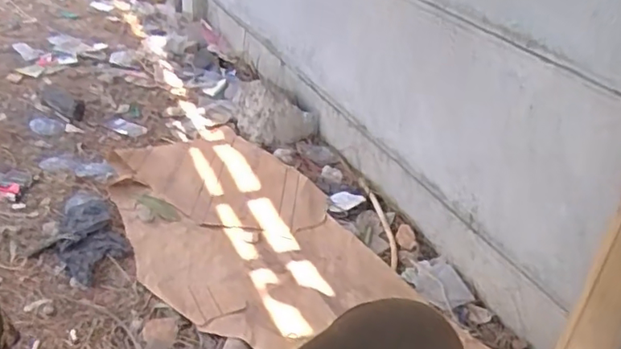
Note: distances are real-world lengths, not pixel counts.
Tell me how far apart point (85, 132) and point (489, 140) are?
1.103 meters

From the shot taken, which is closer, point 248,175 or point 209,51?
point 248,175

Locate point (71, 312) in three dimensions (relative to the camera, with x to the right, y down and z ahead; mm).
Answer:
(-447, 258, 1094)

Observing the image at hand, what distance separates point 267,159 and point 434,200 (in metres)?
0.497

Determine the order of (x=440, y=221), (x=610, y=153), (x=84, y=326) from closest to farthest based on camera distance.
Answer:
1. (x=610, y=153)
2. (x=84, y=326)
3. (x=440, y=221)

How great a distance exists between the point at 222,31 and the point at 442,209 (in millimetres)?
1458

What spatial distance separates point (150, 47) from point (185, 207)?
3.416 feet

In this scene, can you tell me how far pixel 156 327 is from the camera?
110.4 centimetres

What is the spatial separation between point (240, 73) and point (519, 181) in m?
1.245

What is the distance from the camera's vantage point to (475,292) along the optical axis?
1.293m

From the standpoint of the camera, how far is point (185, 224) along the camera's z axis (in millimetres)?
1389

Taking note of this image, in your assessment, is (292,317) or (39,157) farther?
(39,157)

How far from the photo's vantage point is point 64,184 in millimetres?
1419

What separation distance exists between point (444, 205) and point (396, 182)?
0.213 m

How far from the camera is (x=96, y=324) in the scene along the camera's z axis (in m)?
1.085

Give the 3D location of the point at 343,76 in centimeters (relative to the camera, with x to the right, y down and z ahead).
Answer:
(9.6, -28.7, 171.6)

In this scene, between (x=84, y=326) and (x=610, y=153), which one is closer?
(x=610, y=153)

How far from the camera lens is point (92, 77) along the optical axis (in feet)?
6.354

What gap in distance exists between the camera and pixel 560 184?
1048 millimetres

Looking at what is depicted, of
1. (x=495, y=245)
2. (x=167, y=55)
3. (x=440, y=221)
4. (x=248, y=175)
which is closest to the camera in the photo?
(x=495, y=245)

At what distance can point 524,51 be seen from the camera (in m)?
1.080

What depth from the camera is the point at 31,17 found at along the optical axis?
227.5cm

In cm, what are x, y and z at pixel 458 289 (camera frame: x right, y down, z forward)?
(33.3, 25.7, 131.2)
